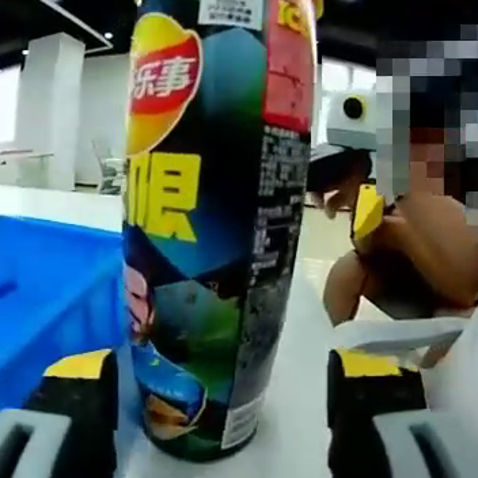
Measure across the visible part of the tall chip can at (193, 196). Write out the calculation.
Physical span ≈ 5.2 cm
Opposite edges: (124, 193), (303, 203)
Span in the image = √((303 - 124)² + (203 - 193)²) = 179 px
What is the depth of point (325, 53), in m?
3.70
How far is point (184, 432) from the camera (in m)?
0.09
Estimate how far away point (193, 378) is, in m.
0.08
